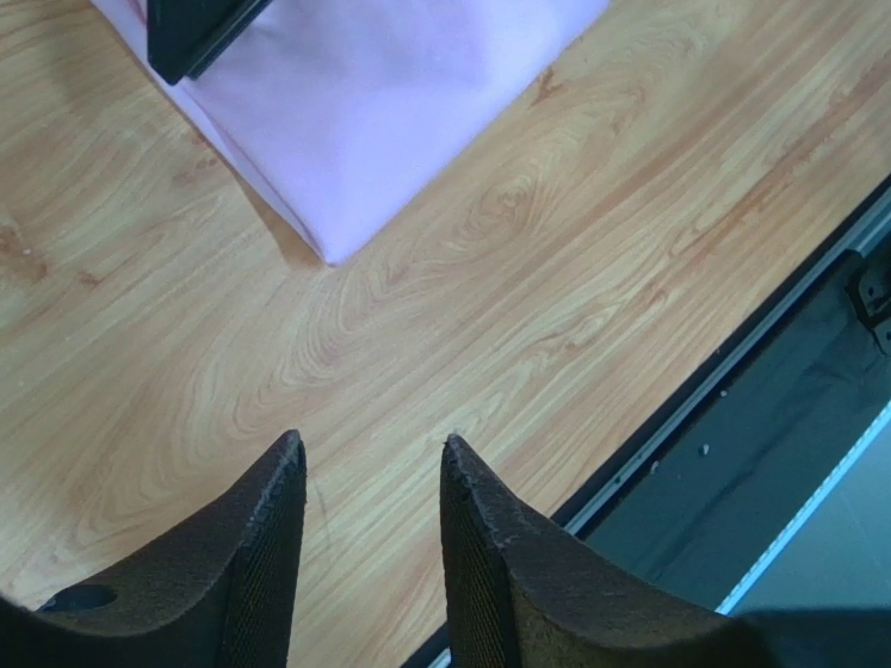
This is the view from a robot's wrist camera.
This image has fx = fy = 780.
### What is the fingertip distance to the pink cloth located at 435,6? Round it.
28 centimetres

